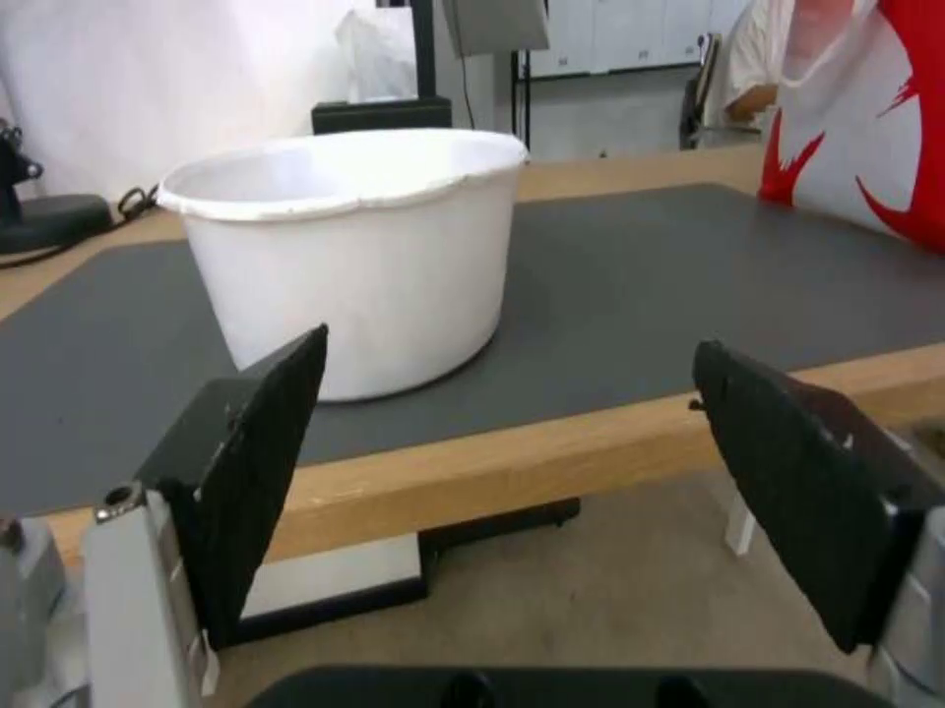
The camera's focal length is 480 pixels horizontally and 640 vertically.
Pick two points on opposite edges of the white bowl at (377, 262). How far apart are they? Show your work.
Physical size ~ 17.7 cm
Opposite edges: (205, 282), (507, 248)
Size in the image = sqrt((507 - 205)**2 + (282 - 248)**2) = 304 px
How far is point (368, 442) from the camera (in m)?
0.262
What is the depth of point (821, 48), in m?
0.467
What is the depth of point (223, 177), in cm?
34.9
